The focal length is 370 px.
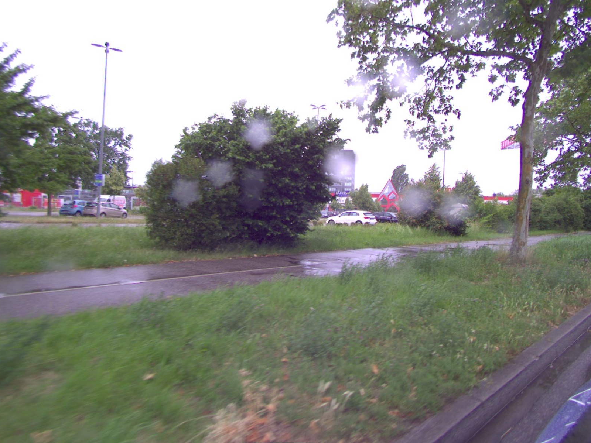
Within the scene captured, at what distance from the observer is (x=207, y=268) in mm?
8419

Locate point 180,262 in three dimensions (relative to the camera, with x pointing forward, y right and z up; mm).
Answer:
(9207, -2925, -1001)

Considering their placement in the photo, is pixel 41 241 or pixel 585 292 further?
pixel 41 241

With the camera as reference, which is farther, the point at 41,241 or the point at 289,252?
the point at 289,252

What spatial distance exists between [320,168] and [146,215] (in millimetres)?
5681

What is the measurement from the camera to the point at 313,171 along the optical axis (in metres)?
12.5

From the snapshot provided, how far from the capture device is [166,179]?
1101 centimetres

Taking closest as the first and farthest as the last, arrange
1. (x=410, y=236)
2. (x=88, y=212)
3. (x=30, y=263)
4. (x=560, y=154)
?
1. (x=30, y=263)
2. (x=410, y=236)
3. (x=560, y=154)
4. (x=88, y=212)

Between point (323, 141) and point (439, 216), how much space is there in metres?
12.2

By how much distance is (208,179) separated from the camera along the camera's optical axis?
10763 millimetres

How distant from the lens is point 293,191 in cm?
1241

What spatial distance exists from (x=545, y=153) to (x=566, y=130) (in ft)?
8.86

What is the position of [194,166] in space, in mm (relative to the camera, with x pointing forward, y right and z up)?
(10804, -3015, 1578)

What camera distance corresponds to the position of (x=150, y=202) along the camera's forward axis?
36.7 ft

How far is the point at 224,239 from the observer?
1263cm

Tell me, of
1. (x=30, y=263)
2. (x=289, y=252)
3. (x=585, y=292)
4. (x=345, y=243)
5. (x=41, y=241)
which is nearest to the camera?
(x=585, y=292)

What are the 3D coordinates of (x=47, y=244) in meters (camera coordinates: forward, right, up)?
(10.25, -7.06, -0.63)

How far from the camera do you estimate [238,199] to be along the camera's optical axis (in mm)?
11423

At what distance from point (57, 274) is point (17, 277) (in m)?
0.65

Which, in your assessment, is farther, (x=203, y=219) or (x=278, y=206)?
(x=278, y=206)

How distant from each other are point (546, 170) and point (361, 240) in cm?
1334

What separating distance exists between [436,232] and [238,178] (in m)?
14.3

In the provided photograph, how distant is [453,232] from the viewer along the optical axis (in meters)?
22.9
